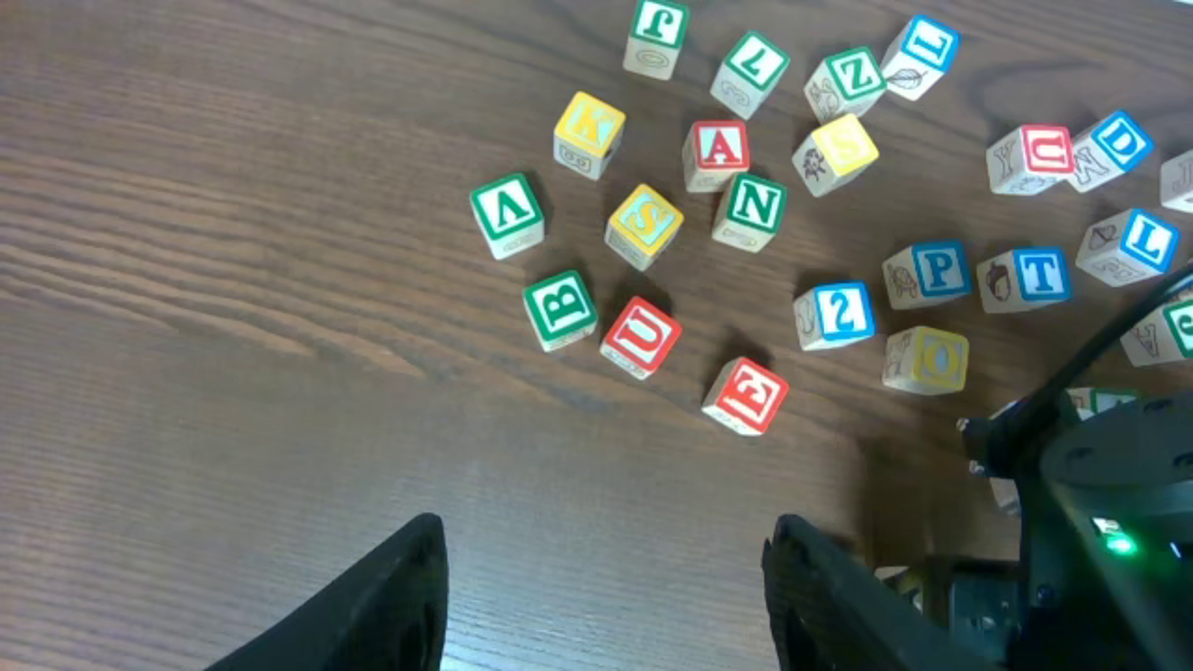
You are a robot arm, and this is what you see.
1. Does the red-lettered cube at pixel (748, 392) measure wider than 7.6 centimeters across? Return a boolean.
false
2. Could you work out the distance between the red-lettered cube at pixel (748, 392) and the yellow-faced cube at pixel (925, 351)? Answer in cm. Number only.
9.9
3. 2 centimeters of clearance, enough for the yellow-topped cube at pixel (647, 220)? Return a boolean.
false
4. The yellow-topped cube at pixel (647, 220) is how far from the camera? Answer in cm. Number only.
31.9
